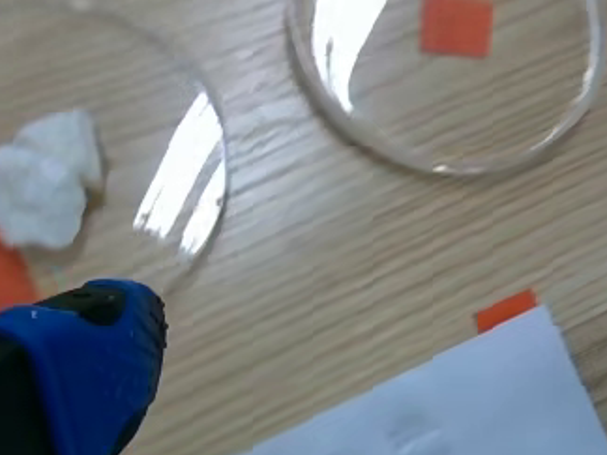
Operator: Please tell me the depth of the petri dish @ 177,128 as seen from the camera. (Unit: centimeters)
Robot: Around 20.9cm.
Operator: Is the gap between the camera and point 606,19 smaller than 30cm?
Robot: yes
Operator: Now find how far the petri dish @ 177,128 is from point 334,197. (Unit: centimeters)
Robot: About 4.7cm, straight-line.
